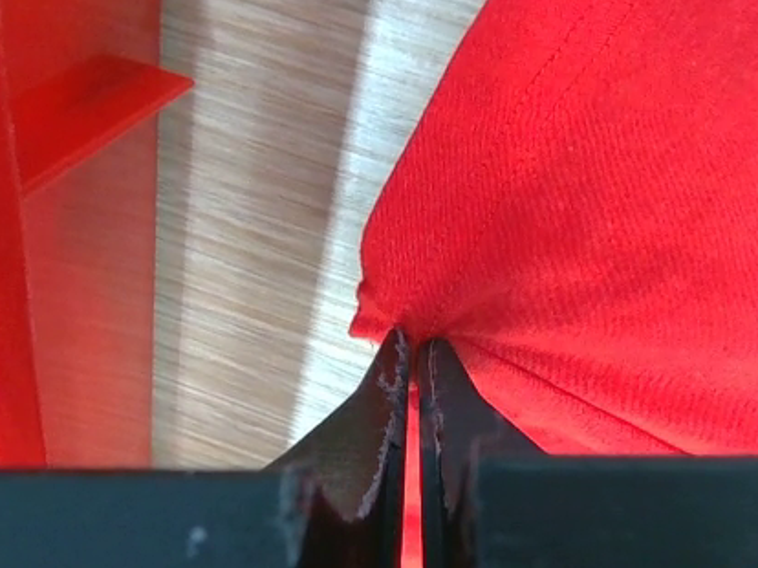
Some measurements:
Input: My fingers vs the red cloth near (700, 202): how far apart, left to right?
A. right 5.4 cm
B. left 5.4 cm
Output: A
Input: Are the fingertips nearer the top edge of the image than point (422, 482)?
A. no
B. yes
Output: B
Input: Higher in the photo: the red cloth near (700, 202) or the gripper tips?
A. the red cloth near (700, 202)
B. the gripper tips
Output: A
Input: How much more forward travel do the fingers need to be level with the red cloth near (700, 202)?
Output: 1.5 cm
